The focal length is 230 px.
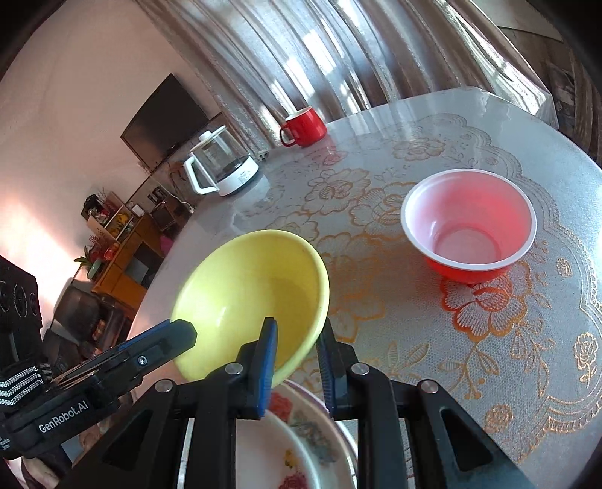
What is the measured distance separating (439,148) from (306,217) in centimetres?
23.9

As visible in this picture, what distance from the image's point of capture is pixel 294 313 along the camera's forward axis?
0.482ft

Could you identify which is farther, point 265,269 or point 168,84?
point 168,84

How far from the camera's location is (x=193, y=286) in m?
0.165

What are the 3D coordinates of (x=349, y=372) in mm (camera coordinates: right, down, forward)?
(21, 43, 81)

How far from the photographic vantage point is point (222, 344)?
156 mm

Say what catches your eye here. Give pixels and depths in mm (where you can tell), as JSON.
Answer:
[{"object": "white floral plate", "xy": [301, 433], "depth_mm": 113}, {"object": "glass kettle", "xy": [222, 166]}, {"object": "red mug", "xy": [305, 126], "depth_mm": 489}, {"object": "yellow bowl", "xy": [256, 286], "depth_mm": 170}]

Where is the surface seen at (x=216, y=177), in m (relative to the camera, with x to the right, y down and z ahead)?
(-0.201, -0.218, 0.540)

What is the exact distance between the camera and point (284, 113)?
4.809 ft

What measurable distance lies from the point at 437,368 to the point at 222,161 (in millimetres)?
584

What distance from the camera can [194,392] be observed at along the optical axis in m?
0.069

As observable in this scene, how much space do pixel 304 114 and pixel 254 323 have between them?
50.5 centimetres

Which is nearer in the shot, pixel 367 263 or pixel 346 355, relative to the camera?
pixel 346 355

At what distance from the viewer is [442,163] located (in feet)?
0.812

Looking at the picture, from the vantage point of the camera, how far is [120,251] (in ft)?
7.038

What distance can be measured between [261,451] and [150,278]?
10.345 ft

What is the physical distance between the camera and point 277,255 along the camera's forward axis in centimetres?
16.0
